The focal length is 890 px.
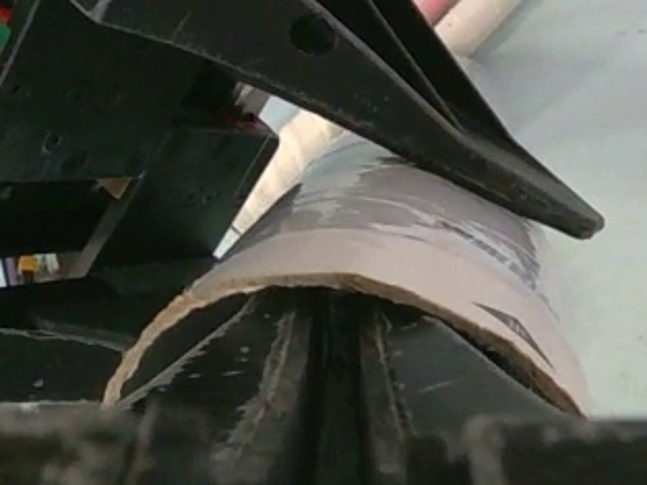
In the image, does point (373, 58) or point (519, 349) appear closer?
point (519, 349)

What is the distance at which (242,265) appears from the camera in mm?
119

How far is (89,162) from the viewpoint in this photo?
0.179 meters

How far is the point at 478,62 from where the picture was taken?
505 millimetres

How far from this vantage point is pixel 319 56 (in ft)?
0.532

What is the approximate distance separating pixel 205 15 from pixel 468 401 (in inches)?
3.62

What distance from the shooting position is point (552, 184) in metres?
0.191

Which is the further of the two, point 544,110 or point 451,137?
point 544,110

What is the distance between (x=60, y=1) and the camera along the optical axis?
0.148 m

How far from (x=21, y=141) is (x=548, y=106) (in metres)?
0.371

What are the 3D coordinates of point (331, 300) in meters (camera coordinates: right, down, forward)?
(0.001, 0.007, 0.113)

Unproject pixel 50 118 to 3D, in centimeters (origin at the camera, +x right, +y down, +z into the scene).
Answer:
(-5.1, -2.3, 16.4)

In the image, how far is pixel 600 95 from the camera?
47.4cm

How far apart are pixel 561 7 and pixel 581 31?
0.069 feet

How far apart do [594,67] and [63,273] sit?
35.9 cm

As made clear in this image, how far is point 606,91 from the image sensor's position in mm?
474

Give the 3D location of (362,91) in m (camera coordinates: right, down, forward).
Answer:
(0.007, -0.029, 0.167)

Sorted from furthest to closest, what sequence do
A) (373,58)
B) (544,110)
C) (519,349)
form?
(544,110)
(373,58)
(519,349)

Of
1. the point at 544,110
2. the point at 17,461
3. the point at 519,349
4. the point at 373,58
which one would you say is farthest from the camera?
the point at 544,110

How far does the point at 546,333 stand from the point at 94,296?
115mm

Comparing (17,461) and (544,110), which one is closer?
(17,461)

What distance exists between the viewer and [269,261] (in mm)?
115
